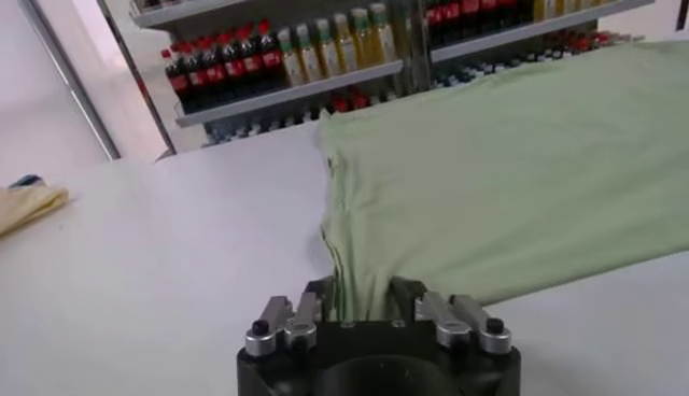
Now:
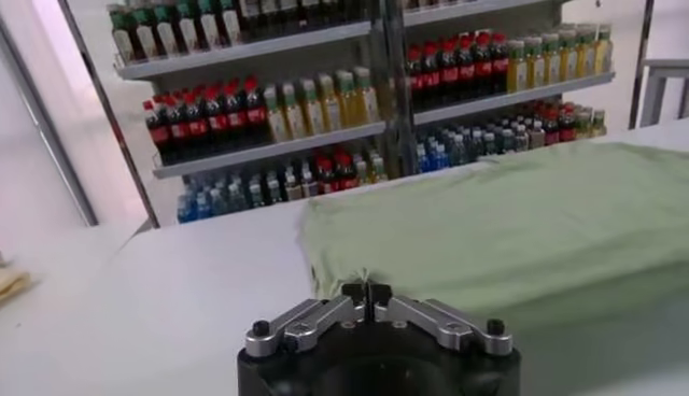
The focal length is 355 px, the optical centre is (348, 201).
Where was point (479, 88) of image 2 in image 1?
[502, 19]
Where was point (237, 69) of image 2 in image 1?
[250, 13]
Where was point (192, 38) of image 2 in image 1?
out of view
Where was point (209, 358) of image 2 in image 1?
[219, 241]
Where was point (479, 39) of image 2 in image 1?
out of view
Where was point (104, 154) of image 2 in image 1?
[131, 110]
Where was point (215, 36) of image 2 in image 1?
out of view
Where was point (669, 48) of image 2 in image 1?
out of view
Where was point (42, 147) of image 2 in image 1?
[74, 106]
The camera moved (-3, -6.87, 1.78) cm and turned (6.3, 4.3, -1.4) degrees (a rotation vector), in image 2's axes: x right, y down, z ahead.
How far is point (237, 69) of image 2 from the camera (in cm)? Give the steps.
Match in image 1: (250, 13)
Lens distortion: small
Corrected for the turn = (250, 13) rotated by (-6.3, -4.3, 1.4) degrees = (231, 54)
Shift in y = 54 − 69 = -15 px
Pixels from centre = 54 − 201 = -147 px
Depth = (focal length × move down − pixels from centre × move ahead) / shift = (355 × (-6.87) − (-147) × 1.78) / (-15) = (-2438.85 − (-261.66)) / (-15) = -2177.19 / (-15) = 145.1 cm
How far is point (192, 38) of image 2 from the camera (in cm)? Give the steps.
Match in image 1: out of view, so can't triangulate
Depth ≈ 115.8 cm
